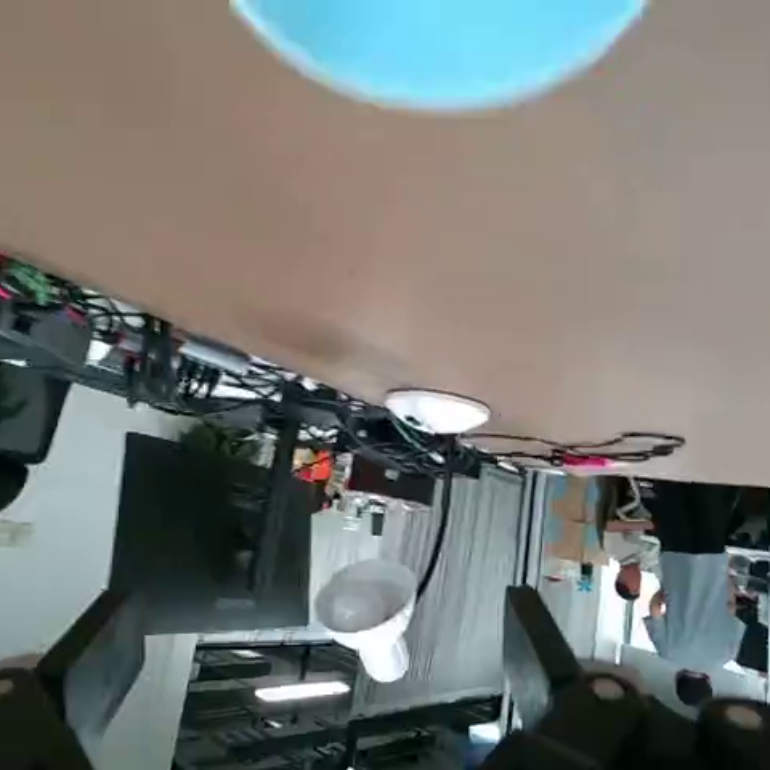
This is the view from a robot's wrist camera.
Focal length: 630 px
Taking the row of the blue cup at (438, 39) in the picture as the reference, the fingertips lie below it.
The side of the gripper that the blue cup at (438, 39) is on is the right.
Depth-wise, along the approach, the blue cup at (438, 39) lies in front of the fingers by 3 inches.
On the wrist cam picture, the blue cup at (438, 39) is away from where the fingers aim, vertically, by 7 inches up.
